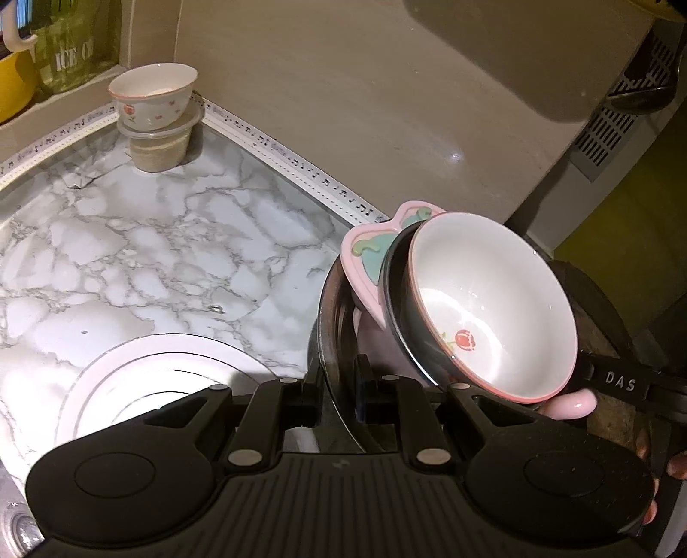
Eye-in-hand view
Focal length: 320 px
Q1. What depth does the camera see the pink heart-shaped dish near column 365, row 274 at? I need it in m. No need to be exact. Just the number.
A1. 0.14

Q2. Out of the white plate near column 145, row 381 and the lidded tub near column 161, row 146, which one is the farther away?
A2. lidded tub

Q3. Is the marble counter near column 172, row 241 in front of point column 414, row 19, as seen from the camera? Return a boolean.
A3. false

